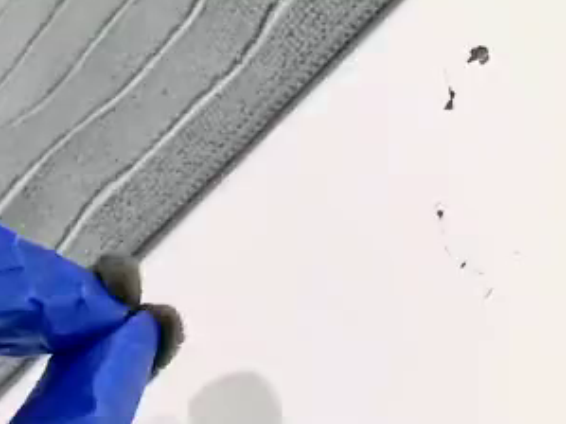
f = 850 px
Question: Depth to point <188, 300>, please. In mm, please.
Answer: ~173 mm.

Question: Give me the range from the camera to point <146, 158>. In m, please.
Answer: ~0.19 m.

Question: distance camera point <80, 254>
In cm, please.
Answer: ~20 cm.

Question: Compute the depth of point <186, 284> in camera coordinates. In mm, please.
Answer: ~175 mm.

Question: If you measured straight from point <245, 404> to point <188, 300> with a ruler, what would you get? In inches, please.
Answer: ~1 in.

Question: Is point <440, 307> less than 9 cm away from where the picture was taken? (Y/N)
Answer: N.

